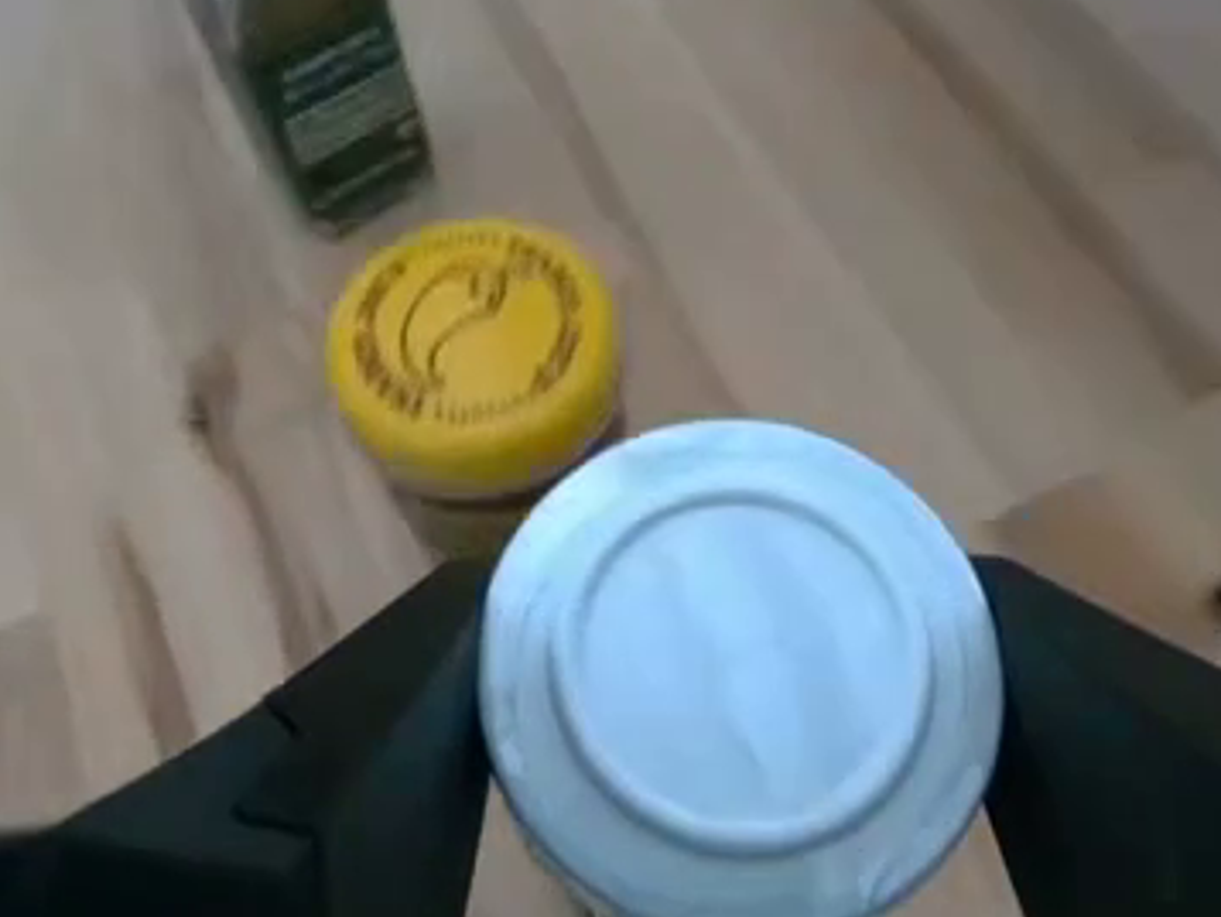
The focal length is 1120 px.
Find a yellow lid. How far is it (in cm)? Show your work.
Location: (477, 319)
Edge pixels: (330, 357), (617, 357)
Apparent size = 617 − 330 = 287 px
Actual size ≈ 4.8 cm
Depth = focal length × actual size / apparent size = 1120 × 4.8 / 287 = 18.7 cm
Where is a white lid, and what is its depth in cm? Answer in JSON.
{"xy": [743, 679], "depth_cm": 9.1}
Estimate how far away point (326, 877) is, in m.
0.057
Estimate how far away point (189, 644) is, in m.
0.275
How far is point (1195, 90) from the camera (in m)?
0.353
